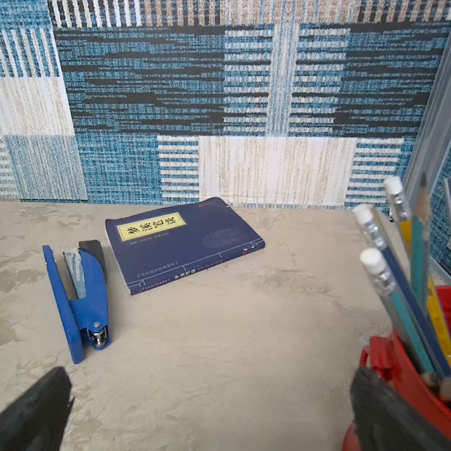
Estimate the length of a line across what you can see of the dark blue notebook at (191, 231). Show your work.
True span ≈ 18.2 cm
Endpoints: (116, 258), (238, 215)
Span in pixels = √((238 - 116)² + (258 - 215)²) = 129 px
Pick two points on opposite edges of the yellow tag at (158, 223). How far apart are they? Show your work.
True span ≈ 8.9 cm
Endpoints: (119, 233), (181, 218)
Span in pixels = √((181 - 119)² + (233 - 218)²) = 64 px
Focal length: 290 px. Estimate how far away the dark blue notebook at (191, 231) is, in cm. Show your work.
Distance from the camera = focal length × true span / span in pixels = 290 × 18.2 / 129 = 40.9 cm
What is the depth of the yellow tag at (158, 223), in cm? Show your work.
Distance from the camera = focal length × true span / span in pixels = 290 × 8.9 / 64 = 40.3 cm
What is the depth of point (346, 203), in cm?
50.6
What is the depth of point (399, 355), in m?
0.124
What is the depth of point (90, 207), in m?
0.489
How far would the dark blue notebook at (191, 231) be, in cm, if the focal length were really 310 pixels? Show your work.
Distance from the camera = focal length × true span / span in pixels = 310 × 18.2 / 129 = 43.7 cm
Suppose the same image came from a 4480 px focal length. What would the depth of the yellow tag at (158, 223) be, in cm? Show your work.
Distance from the camera = focal length × true span / span in pixels = 4480 × 8.9 / 64 = 623.0 cm
